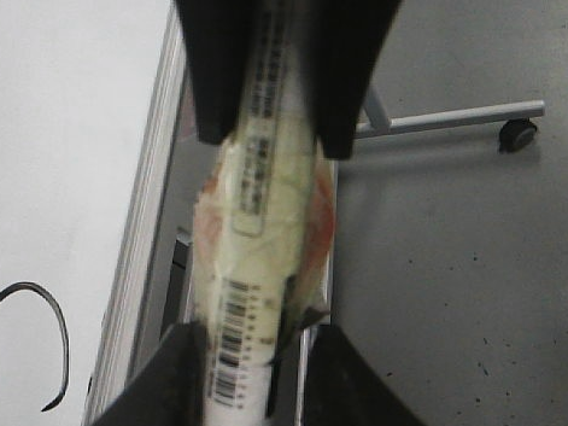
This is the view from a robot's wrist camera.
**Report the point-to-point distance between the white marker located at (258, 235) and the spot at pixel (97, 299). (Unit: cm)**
24.4 centimeters

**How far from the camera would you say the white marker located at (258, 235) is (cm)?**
10.0 centimeters

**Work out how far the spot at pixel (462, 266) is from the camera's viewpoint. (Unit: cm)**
110.1 centimeters

